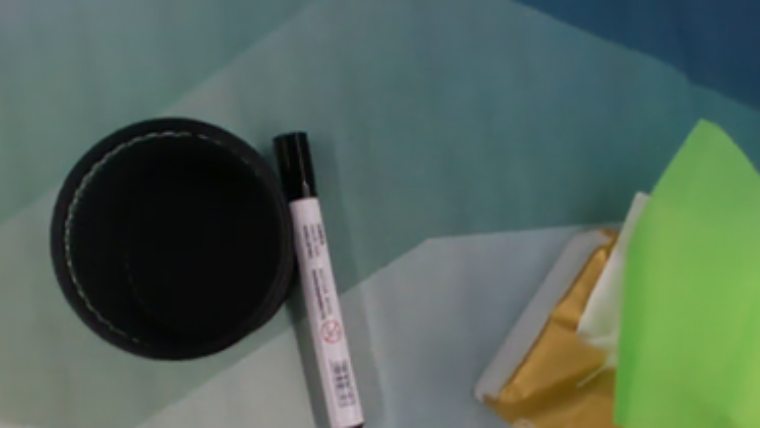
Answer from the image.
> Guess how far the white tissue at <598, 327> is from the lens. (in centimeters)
37.8
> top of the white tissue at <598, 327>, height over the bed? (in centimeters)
6.0
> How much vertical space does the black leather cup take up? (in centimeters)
9.4
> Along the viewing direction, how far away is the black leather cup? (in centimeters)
43.2
